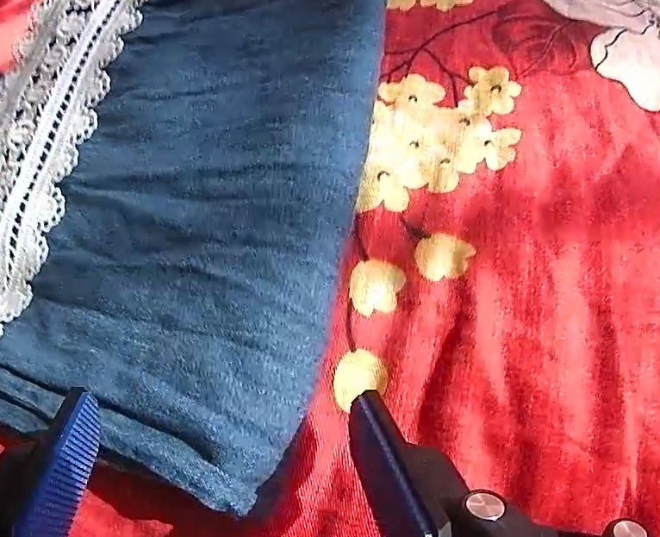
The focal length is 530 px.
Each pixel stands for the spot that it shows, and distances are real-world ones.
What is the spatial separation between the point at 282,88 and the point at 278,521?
14.4 centimetres

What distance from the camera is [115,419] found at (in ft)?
0.427

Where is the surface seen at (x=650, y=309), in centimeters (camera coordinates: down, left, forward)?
(1.1, -9.2, 13.0)

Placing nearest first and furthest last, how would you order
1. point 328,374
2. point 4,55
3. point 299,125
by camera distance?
1. point 328,374
2. point 299,125
3. point 4,55

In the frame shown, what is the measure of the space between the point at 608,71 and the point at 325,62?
0.113 meters

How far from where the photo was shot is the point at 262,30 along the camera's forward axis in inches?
7.90

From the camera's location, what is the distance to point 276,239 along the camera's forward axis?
0.154 m

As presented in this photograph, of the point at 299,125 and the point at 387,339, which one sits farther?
the point at 299,125

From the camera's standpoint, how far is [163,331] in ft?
0.468

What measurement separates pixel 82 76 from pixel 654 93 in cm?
23.5

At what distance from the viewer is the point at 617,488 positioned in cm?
11.5

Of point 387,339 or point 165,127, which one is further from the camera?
point 165,127

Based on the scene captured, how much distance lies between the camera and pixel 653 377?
0.122 metres

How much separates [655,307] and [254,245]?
0.393 ft

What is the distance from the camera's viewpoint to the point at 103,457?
13.5cm

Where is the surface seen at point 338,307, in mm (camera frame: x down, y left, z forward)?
(11, -2, 152)

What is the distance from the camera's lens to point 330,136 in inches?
6.71

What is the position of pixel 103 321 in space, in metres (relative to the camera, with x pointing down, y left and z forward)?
(0.017, 0.070, 0.153)

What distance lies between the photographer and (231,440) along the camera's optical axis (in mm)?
122

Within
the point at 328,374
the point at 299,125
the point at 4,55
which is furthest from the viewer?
the point at 4,55

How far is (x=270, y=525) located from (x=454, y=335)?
7.3cm

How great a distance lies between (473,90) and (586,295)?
8.9 centimetres
